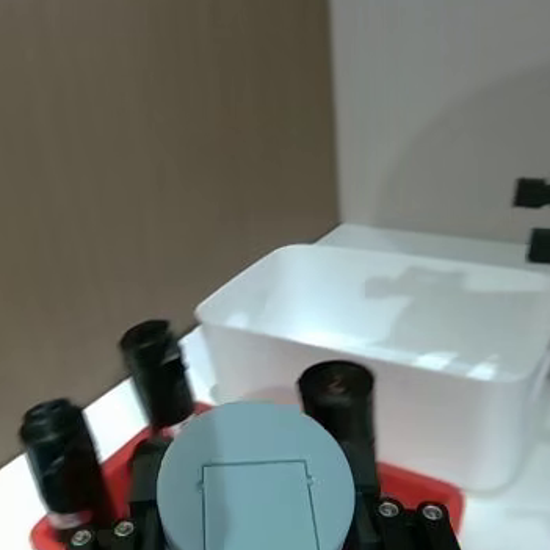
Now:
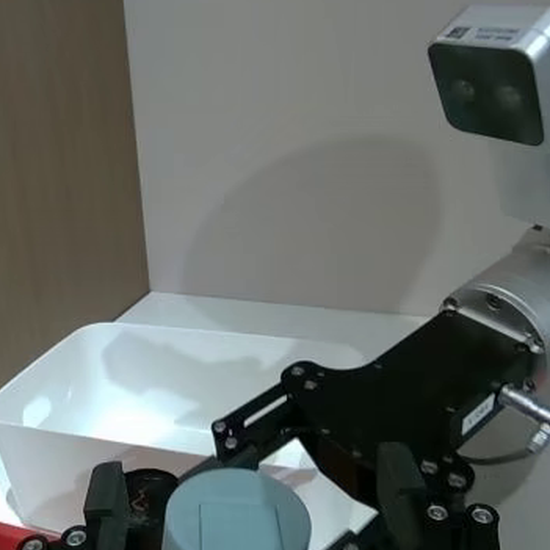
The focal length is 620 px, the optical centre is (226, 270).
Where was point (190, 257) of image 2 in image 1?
[386, 187]
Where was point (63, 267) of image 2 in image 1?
[264, 193]
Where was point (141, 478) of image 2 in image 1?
[338, 367]
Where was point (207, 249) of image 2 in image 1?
[404, 180]
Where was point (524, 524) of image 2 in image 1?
out of view
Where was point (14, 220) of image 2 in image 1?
[222, 147]
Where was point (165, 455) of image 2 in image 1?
[359, 359]
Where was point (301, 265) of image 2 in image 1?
[505, 197]
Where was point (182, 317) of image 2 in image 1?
[376, 246]
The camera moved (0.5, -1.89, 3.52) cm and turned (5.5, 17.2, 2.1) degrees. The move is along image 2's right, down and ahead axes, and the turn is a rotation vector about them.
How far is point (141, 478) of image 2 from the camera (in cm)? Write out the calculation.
In image 1: (338, 367)
Lens distortion: small
With the camera's turn undone = (338, 367) rotated by (-5.5, -17.2, -2.1) degrees = (155, 427)
Parallax in y = 427 - 478 = -51 px
Pixels from centre = 427 - 270 = 157 px
Depth = (focal length × move down - pixels from centre × move ahead) / parallax = (620 × (-1.89) - 157 × 3.52) / (-51) = (-1171.8 - 552.64) / (-51) = -1724.44 / (-51) = 33.8 cm
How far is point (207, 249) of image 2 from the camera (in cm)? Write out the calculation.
In image 1: (404, 180)
Lens distortion: small
With the camera's turn undone = (404, 180) rotated by (-5.5, -17.2, -2.1) degrees = (210, 240)
Parallax in y = 240 - 249 = -9 px, too small to triangulate
Depth ≈ 97.6 cm
